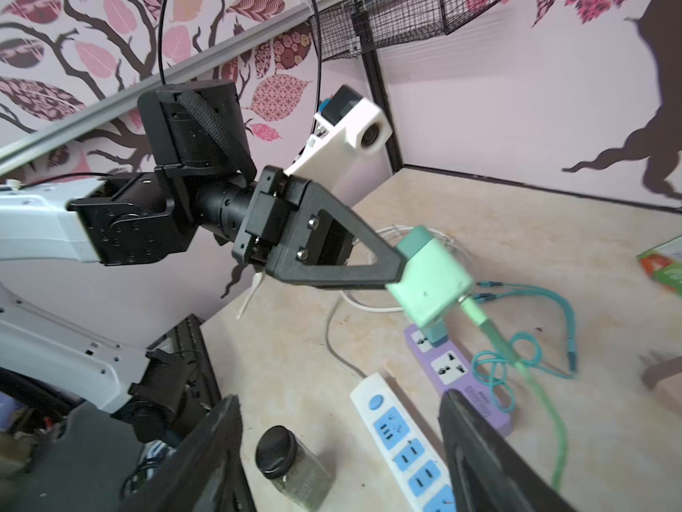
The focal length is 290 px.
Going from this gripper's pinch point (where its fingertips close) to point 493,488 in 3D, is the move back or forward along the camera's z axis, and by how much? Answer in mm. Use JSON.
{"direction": "back", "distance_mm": 32}

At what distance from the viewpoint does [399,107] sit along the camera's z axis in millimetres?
815

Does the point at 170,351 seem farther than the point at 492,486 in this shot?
Yes

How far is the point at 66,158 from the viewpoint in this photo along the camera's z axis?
0.52 metres

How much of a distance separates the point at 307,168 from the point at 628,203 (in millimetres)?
617

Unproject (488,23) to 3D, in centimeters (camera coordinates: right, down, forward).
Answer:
(28.3, -41.7, 53.0)

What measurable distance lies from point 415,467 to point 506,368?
6.51 inches

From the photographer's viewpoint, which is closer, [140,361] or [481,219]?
[140,361]

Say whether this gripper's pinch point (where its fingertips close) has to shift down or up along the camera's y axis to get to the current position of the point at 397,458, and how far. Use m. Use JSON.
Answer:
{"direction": "down", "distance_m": 0.162}

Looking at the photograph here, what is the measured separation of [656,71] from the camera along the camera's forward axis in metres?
0.41

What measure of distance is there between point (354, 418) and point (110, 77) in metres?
0.69

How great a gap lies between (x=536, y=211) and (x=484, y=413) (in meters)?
0.40

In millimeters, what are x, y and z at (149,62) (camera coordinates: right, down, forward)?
(-366, -347, 533)

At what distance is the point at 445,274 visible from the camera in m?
0.16

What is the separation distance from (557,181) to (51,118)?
96.6 centimetres

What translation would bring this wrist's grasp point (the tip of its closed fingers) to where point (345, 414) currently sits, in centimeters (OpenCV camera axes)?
(0.8, 16.1, 31.5)

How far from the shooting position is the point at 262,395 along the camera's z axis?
1.593ft

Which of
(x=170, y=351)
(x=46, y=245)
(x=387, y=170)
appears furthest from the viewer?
(x=387, y=170)

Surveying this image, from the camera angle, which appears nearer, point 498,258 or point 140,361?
point 140,361

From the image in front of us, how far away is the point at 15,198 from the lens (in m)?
0.24

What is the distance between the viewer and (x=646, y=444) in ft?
0.94

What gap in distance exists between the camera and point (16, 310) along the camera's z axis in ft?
1.03

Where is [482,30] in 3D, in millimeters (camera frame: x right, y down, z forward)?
(278, -415, 544)

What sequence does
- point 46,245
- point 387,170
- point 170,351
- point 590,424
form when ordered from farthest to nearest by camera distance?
point 387,170 > point 170,351 > point 590,424 > point 46,245

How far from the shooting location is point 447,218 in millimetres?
631

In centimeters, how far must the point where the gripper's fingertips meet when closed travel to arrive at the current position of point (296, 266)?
10.3

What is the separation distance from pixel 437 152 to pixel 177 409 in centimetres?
78.7
